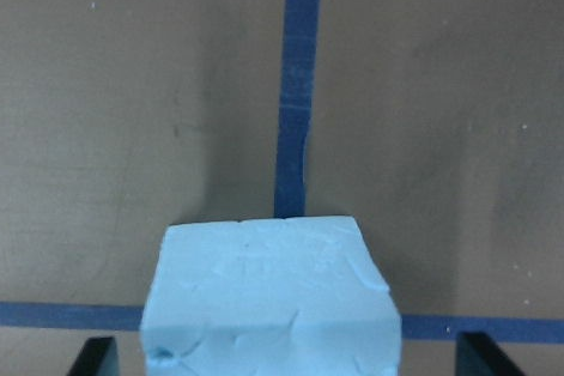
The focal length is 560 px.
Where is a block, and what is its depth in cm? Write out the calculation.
Position in the image: (272, 326)
Edges: (141, 325), (400, 325)
Span in pixels = 400 - 141 = 259 px
Actual span ~ 5.9 cm
Distance = focal length * actual span / span in pixels = 560 * 5.9 / 259 = 12.8 cm
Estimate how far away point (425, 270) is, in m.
0.186
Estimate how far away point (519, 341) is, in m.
0.194
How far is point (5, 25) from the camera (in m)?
0.164
